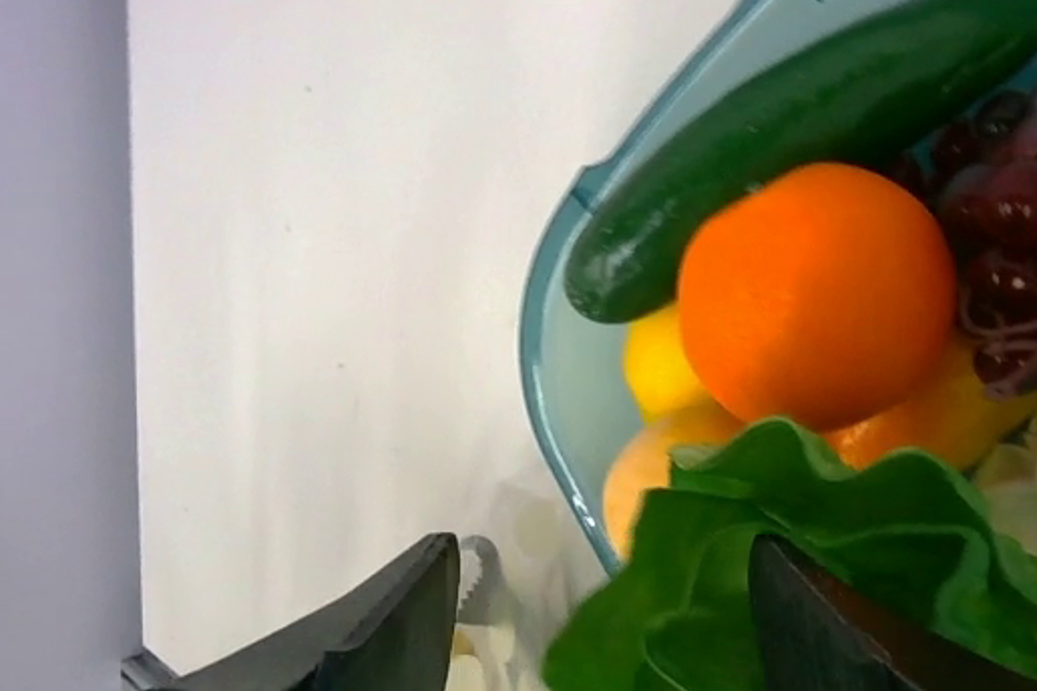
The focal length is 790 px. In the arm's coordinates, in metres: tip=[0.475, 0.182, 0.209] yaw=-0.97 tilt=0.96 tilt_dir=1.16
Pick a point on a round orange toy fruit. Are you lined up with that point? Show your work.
Round orange toy fruit: pixel (814, 282)
Where the gripper would land if lowered straight down: (640, 537)
Gap right in the picture ≈ 0.010 m
Gap up in the picture ≈ 0.055 m
Picture right, in the arm's axes = (cos(yaw), sin(yaw)) = (cos(-0.97), sin(-0.97)) = (0.565, -0.825)
Picture up, in the arm's axes = (-sin(yaw), cos(yaw)) = (0.825, 0.565)
Move = gap right * picture right + gap up * picture up = 0.010 * (0.565, -0.825) + 0.055 * (0.825, 0.565) = (0.051, 0.023) m
Goal = tip + move = (0.475, 0.182) + (0.051, 0.023) = (0.526, 0.205) m
Length of the move = sqrt(0.051^2 + 0.023^2) = 0.056 m
Lined up (within 0.02 m)? 0.056 >= 0.02, so no
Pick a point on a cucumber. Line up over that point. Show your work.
Cucumber: pixel (859, 95)
Where the gripper would land if lowered straight down: (640, 537)
Gap right in the picture ≈ 0.005 m
Gap up in the picture ≈ 0.113 m
Picture right, in the arm's axes = (cos(yaw), sin(yaw)) = (cos(-0.97), sin(-0.97)) = (0.565, -0.825)
Picture up, in the arm's axes = (-sin(yaw), cos(yaw)) = (0.825, 0.565)
Move = gap right * picture right + gap up * picture up = 0.005 * (0.565, -0.825) + 0.113 * (0.825, 0.565) = (0.096, 0.060) m
Goal = tip + move = (0.475, 0.182) + (0.096, 0.060) = (0.571, 0.242) m
Length of the move = sqrt(0.096^2 + 0.060^2) = 0.113 m
Lined up before the move (within 0.02 m)? 0.113 >= 0.02, so no
